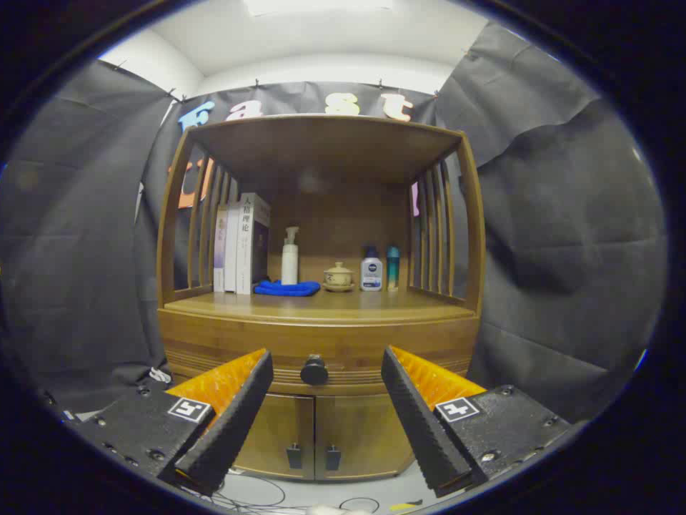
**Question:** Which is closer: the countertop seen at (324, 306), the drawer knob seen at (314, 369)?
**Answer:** drawer knob

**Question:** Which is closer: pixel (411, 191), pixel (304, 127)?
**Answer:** pixel (304, 127)

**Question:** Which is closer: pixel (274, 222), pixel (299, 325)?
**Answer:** pixel (299, 325)

